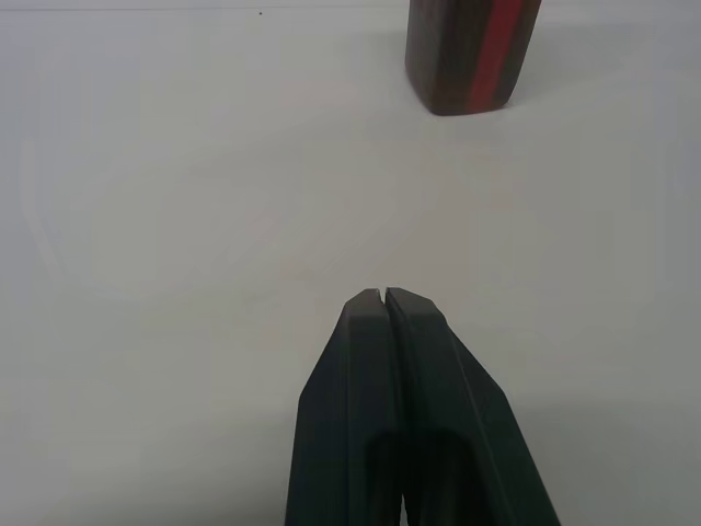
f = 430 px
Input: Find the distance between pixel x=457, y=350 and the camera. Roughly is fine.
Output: approximately 0.07 m
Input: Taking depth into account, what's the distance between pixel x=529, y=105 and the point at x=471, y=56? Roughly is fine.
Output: approximately 0.05 m
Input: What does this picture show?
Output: A dark gripper points out over a plain white surface, with a dark brown object that has a red stripe partly in view at the top edge.
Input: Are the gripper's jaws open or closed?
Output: Closed, or very nearly so.
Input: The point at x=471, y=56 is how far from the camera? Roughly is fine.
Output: approximately 0.17 m
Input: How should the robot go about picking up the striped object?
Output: Move the camera to see all of it first, then open the jaws and grip it gently from opposite sides.
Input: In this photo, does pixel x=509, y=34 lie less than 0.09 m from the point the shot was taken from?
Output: no
